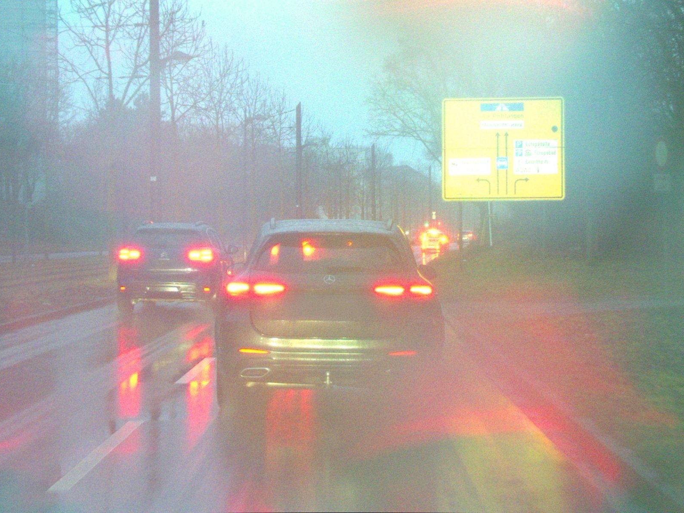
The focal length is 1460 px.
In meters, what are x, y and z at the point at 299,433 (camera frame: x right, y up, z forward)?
(-0.31, -1.31, 10.92)

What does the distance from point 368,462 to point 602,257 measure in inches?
1443

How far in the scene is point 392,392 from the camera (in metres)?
10.9

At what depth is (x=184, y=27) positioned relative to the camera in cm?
3541

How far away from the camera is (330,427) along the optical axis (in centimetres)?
1096

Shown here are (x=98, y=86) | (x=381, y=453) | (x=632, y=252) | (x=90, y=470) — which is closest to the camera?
(x=90, y=470)

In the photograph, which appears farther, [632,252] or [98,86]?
[632,252]

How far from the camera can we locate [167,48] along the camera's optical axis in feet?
117

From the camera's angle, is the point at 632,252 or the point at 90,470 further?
the point at 632,252

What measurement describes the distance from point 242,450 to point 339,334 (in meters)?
1.12

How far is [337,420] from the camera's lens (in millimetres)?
10998

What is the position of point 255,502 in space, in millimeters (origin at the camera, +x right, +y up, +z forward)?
(-652, -1825, 10952)

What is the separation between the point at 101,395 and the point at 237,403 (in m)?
1.00

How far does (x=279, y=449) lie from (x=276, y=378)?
52 cm

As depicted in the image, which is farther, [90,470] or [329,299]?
[329,299]

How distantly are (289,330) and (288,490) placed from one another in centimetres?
118

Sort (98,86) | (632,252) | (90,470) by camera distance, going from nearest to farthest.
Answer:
(90,470), (98,86), (632,252)

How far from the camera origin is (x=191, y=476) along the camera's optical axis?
1088cm

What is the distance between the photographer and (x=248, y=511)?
35.9 feet

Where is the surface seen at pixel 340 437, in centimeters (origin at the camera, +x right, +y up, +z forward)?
(-2, -135, 1097)

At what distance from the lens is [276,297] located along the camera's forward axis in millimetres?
11037

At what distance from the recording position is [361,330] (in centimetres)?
1101

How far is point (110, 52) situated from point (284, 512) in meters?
25.8
